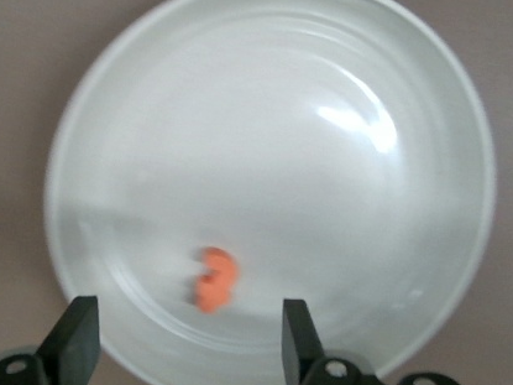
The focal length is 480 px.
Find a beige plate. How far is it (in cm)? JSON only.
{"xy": [370, 71], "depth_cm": 21.9}
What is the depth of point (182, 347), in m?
0.228
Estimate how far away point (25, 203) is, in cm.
21.9
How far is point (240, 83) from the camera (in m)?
0.215
